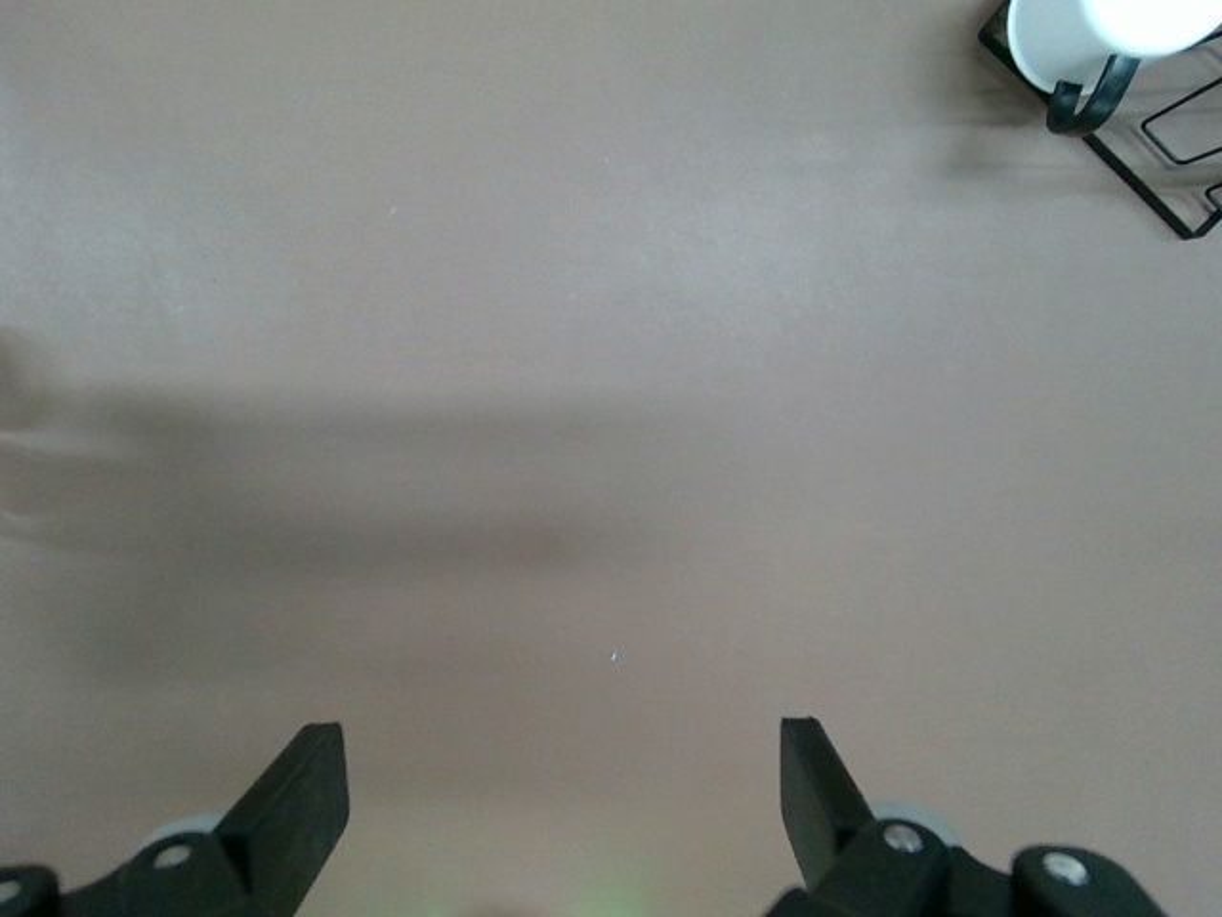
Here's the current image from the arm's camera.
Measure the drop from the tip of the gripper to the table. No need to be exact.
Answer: 17 inches
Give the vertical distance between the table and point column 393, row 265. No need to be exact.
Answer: 0 inches
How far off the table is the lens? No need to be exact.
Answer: 23 inches
